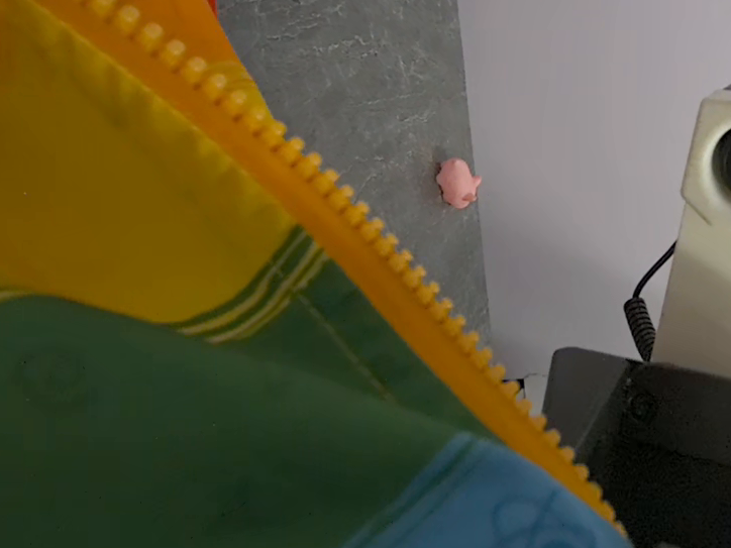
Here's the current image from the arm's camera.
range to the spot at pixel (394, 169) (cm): 56.3
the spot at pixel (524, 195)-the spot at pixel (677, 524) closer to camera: spot at pixel (677, 524)
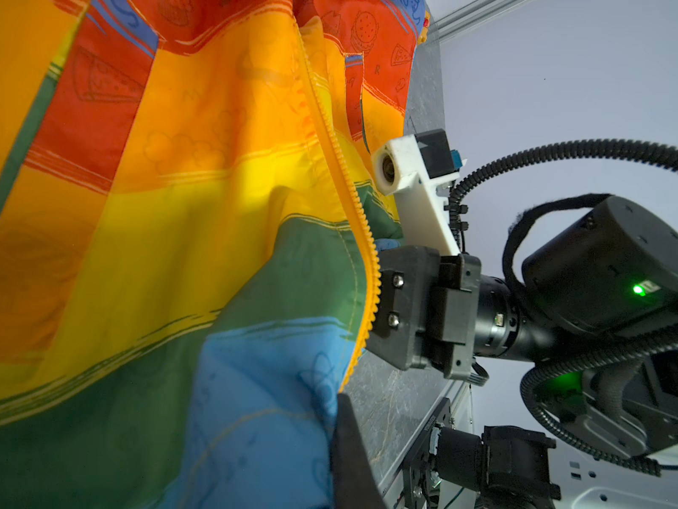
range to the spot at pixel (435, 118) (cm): 61.8
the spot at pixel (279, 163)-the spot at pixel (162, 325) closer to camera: spot at pixel (162, 325)
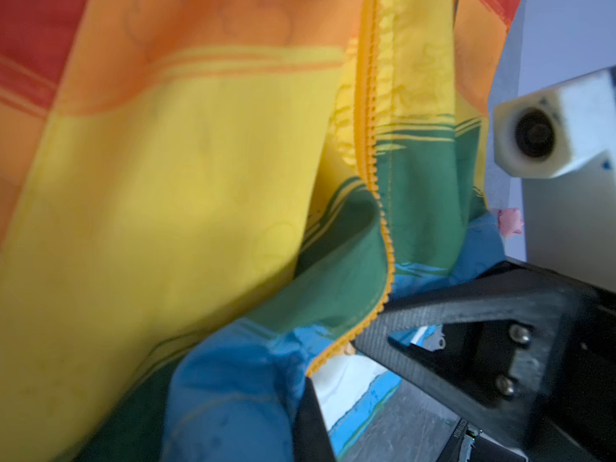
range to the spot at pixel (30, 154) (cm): 4.9
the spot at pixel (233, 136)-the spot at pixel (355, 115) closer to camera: spot at pixel (233, 136)
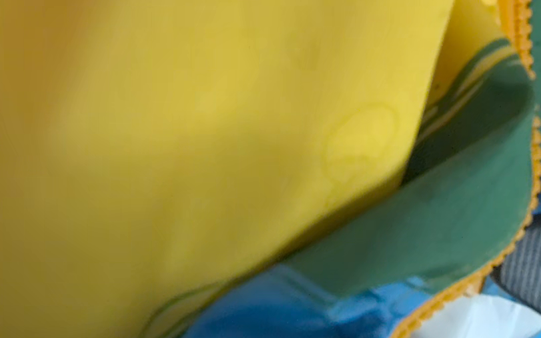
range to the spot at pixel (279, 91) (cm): 6.4
